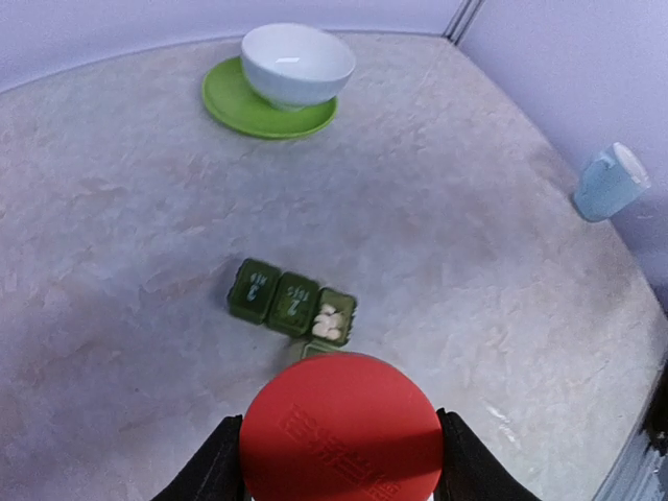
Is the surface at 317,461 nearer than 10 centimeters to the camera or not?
Yes
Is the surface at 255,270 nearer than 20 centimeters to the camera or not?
No
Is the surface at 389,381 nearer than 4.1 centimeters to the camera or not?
No
